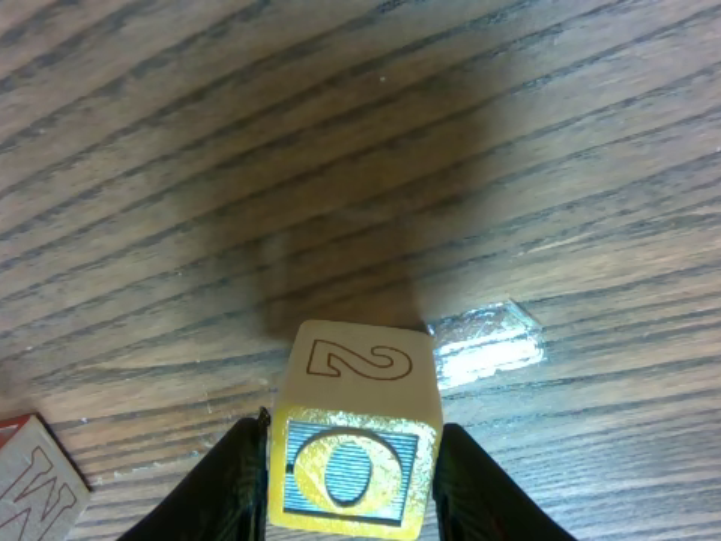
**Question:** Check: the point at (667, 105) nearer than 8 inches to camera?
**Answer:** Yes

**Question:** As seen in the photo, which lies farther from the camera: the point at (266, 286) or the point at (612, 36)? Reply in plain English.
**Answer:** Seen from the camera, of the point at (266, 286) and the point at (612, 36) the further one is the point at (266, 286).

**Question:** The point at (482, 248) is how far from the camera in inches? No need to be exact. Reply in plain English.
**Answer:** The point at (482, 248) has a depth from the camera of 4 inches.

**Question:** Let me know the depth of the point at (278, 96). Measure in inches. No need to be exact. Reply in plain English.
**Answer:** In camera coordinates, the point at (278, 96) has a depth of 4 inches.

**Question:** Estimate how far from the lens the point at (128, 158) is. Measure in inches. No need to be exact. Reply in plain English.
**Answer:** In this image, the depth of the point at (128, 158) is roughly 4 inches.

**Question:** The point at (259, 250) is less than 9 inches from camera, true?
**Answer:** Yes

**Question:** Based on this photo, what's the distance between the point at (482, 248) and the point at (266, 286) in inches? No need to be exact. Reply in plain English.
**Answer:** Straight-line distance, the point at (482, 248) to the point at (266, 286): 2 inches.

